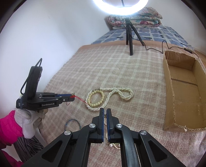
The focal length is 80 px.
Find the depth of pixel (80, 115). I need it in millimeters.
Somewhere near 238 mm.
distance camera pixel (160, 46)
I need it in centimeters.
Approximately 32 cm.
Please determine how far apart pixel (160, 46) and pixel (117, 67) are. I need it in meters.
It's about 0.32 m.
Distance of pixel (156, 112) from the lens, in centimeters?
Depth: 16 cm.
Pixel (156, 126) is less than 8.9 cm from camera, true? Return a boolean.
False
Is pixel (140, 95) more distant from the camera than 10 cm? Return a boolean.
True
